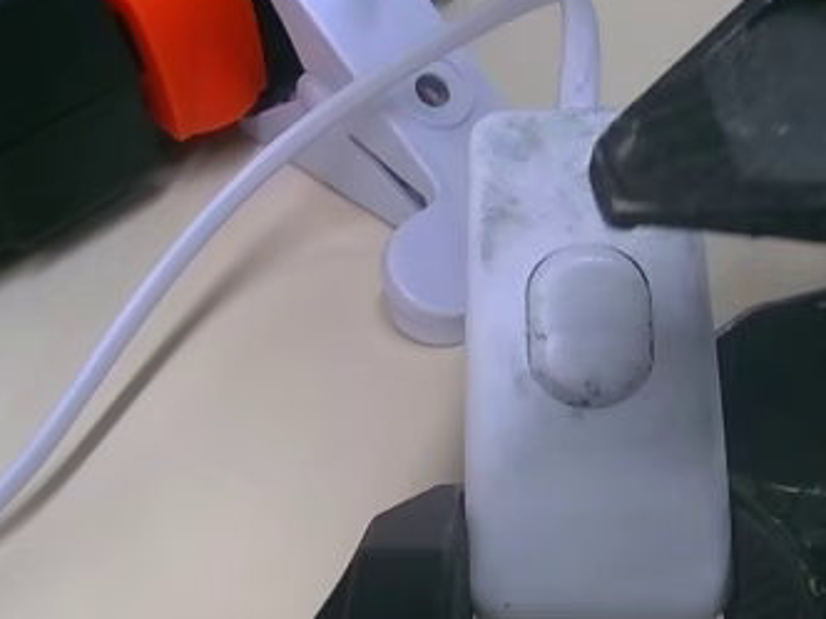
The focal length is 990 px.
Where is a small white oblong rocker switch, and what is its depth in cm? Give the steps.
Position in the image: (585, 394)
Edge pixels: (468, 371), (715, 371)
Size in pixels = 715 - 468 = 247 px
Real size ≈ 2.2 cm
Distance = focal length · real size / size in pixels = 990 · 2.2 / 247 = 8.8 cm
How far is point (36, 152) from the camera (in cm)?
20.5
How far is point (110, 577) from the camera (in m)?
0.18
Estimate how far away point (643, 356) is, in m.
0.09
